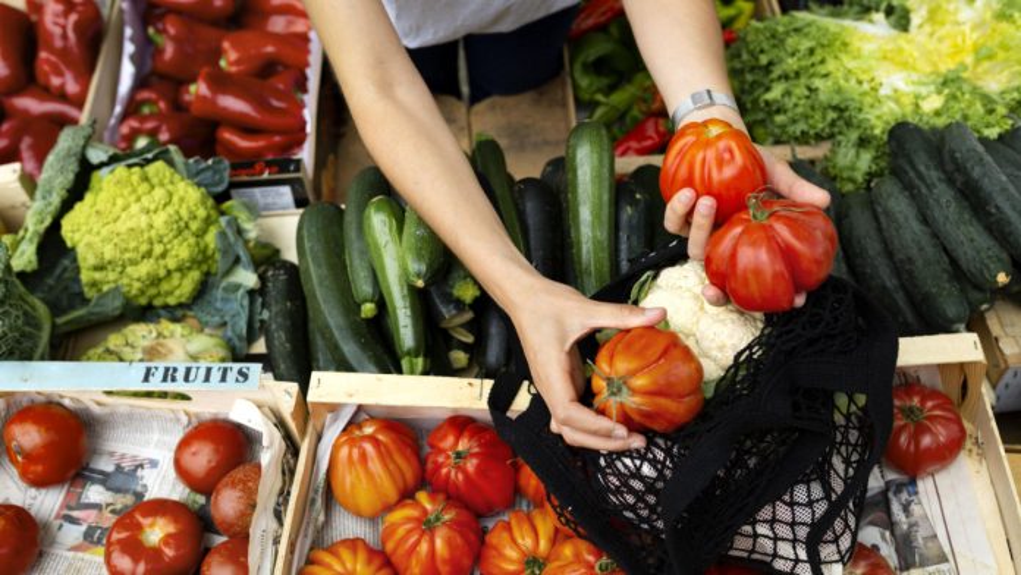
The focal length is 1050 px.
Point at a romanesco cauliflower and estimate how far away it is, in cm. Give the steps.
Position in the image: (144, 235)
Endpoints: (63, 219), (216, 250)
Apparent size = √((216 − 63)² + (250 − 219)²) = 156 px
Real size ≈ 17.6 cm
Depth = focal length × real size / apparent size = 1050 × 17.6 / 156 = 118.5 cm
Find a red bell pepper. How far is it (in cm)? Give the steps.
Position in the image: (247, 103)
Endpoints: (195, 90), (304, 118)
Apparent size = √((304 − 195)² + (118 − 90)²) = 113 px
Real size ≈ 15.3 cm
Depth = focal length × real size / apparent size = 1050 × 15.3 / 113 = 142.2 cm
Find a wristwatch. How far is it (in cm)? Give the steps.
Position in the image: (701, 103)
Endpoints: (671, 115), (729, 96)
Apparent size = √((729 − 671)² + (115 − 96)²) = 61 px
Real size ≈ 5.4 cm
Depth = focal length × real size / apparent size = 1050 × 5.4 / 61 = 93.0 cm
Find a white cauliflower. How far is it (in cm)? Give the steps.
Position in the image: (701, 317)
Endpoints: (659, 273), (735, 352)
Apparent size = √((735 − 659)² + (352 − 273)²) = 110 px
Real size ≈ 8.5 cm
Depth = focal length × real size / apparent size = 1050 × 8.5 / 110 = 81.1 cm
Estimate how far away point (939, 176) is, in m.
1.155
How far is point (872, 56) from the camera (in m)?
1.368
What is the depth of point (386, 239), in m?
1.045
